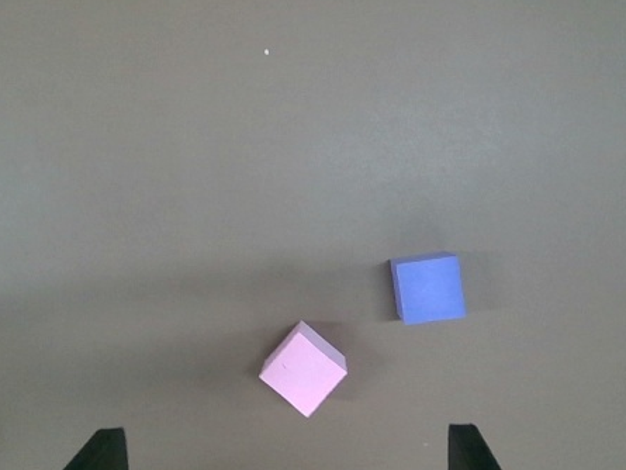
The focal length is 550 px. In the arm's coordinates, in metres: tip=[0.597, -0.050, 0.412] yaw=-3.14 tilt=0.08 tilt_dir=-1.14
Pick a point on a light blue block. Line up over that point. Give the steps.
Light blue block: pixel (428, 277)
Spot straight below the gripper: (323, 276)
Error right in the image ≈ 0.101 m
Error up in the image ≈ 0.005 m
Image right, in the arm's axes = (cos(yaw), sin(yaw)) = (cos(-3.14), sin(-3.14)) = (-1.000, -0.002)
Image up, in the arm's axes = (-sin(yaw), cos(yaw)) = (0.002, -1.000)
Move = error right * image right + error up * image up = 0.101 * (-1.000, -0.002) + 0.005 * (0.002, -1.000) = (-0.101, -0.005) m
Target = tip + move = (0.597, -0.050) + (-0.101, -0.005) = (0.496, -0.055) m
Length of the move = sqrt((-0.101)^2 + (-0.005)^2) = 0.101 m
Lined up to begin with (within 0.02 m)? 0.101 >= 0.02, so no
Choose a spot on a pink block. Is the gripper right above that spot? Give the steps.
Pink block: pixel (307, 367)
Spot straight below the gripper: (323, 276)
Error right in the image ≈ -0.015 m
Error up in the image ≈ -0.082 m
Image right, in the arm's axes = (cos(yaw), sin(yaw)) = (cos(-3.14), sin(-3.14)) = (-1.000, -0.002)
Image up, in the arm's axes = (-sin(yaw), cos(yaw)) = (0.002, -1.000)
Move = error right * image right + error up * image up = -0.015 * (-1.000, -0.002) + (-0.082) * (0.002, -1.000) = (0.015, 0.082) m
Target = tip + move = (0.597, -0.050) + (0.015, 0.082) = (0.612, 0.032) m
Length of the move = sqrt(0.015^2 + 0.082^2) = 0.083 m
Lined up (within 0.02 m)? 0.083 >= 0.02, so no
